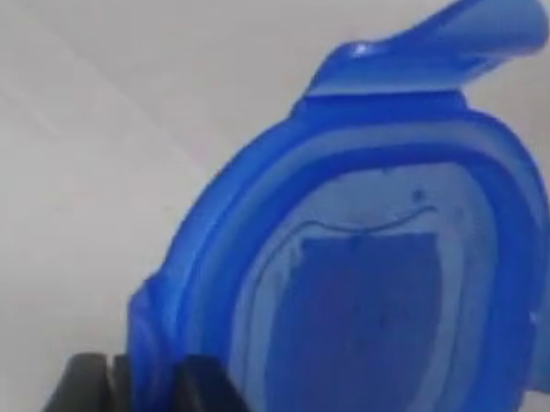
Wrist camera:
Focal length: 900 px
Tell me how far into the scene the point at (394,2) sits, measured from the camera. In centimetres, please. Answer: 40.9 centimetres
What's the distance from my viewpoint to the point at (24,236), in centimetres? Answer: 39.2 centimetres
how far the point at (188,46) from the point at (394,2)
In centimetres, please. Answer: 9.3 centimetres
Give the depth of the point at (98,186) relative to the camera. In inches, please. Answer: 15.6 inches
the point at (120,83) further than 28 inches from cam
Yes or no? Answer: No
